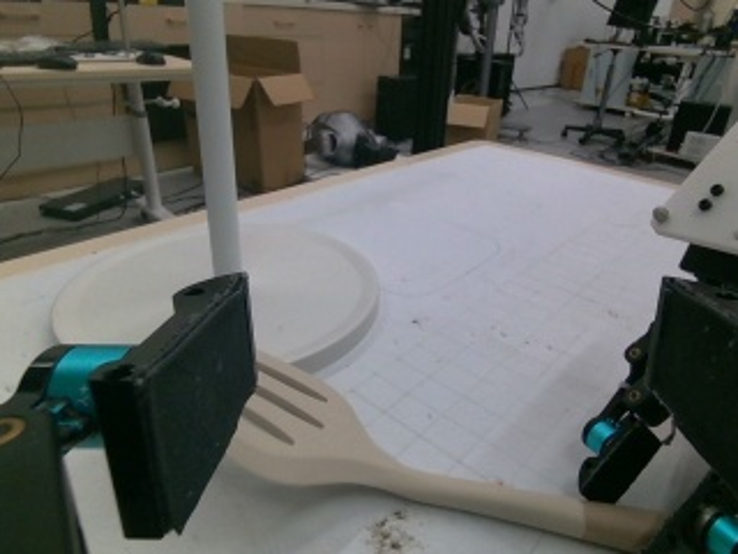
In this image, the depth of point <77, 93> is roughly 1.93m.
In this image, the depth of point <130, 111> is roughly 1.83m.
In this image, the depth of point <250, 105> is roughly 2.18m.
In this image, the depth of point <584, 128> is roughly 3.55m.
In this image, the depth of point <471, 81> is roughly 3.58m.
